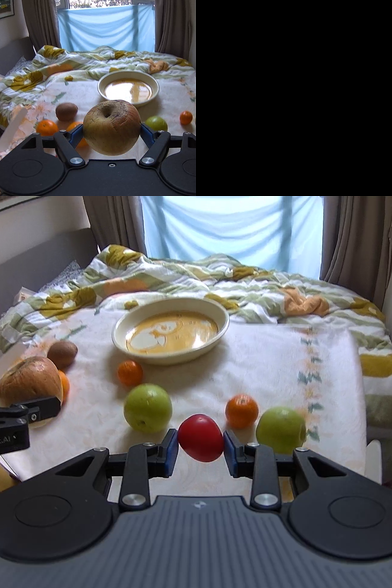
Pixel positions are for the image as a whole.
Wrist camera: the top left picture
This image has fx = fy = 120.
### What's the grasp width for the large wrinkled brown-yellow apple at <111, 127>, in centimeters?
6.2

### Nearer to camera: the kiwi at <66, 111>, or the rumpled flowered blanket at <79, 62>?
kiwi

